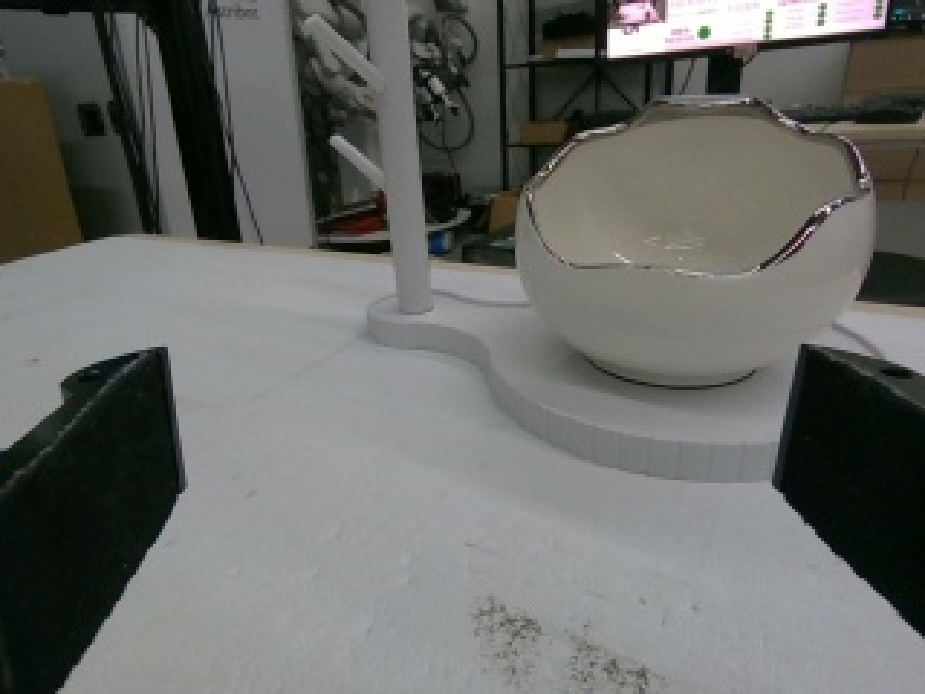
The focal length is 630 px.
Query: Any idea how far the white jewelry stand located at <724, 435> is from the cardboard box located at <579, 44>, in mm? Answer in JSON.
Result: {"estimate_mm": 2967}
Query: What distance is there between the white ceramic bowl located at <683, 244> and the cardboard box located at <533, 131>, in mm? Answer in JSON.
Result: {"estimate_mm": 2742}
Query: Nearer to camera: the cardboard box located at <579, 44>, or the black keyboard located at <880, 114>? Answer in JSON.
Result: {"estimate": "black keyboard"}
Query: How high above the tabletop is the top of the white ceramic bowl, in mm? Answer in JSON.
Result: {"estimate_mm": 107}
